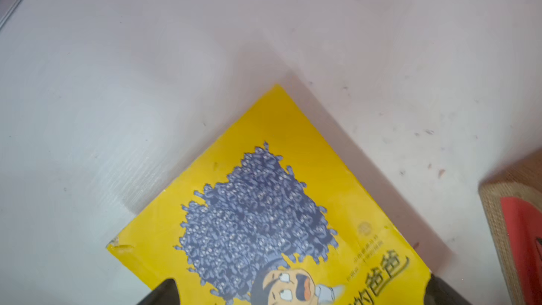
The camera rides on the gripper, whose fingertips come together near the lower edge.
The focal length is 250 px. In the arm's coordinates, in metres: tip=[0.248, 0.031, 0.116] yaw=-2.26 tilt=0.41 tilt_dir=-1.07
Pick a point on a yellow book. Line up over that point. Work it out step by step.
Yellow book: pixel (289, 241)
Going straight down, the gripper lands at: (282, 225)
Gap right in the image ≈ 0.004 m
Gap up in the image ≈ -0.011 m
Image right, in the arm's axes = (cos(yaw), sin(yaw)) = (cos(-2.26), sin(-2.26)) = (-0.636, -0.772)
Image up, in the arm's axes = (-sin(yaw), cos(yaw)) = (0.772, -0.636)
Move = gap right × image right + gap up × image up = 0.004 × (-0.636, -0.772) + (-0.011) × (0.772, -0.636) = (-0.011, 0.004) m
Goal = tip + move = (0.248, 0.031) + (-0.011, 0.004) = (0.237, 0.035) m
Distance to move = √((-0.011)² + 0.004²) = 0.012 m
Already lined up (within 0.02 m)? 0.012 < 0.02, so yes
